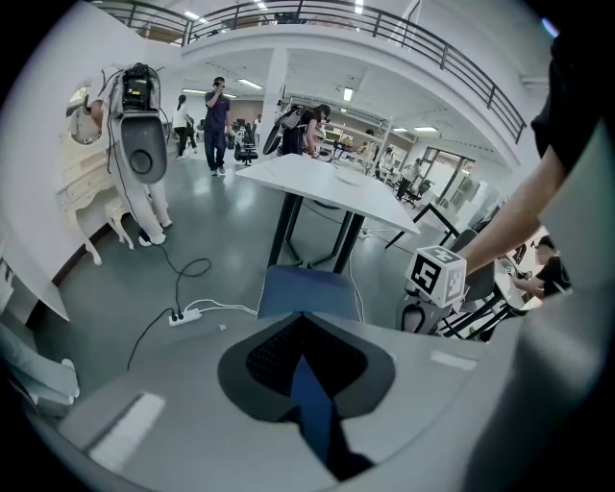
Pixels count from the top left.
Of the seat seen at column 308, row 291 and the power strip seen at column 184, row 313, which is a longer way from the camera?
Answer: The power strip
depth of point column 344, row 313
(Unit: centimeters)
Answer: 52.2 centimeters
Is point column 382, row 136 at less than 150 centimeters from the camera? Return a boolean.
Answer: False
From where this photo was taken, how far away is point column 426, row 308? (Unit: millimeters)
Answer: 208 millimeters
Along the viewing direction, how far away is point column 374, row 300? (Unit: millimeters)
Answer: 1084 millimeters
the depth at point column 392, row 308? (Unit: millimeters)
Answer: 1048 millimeters
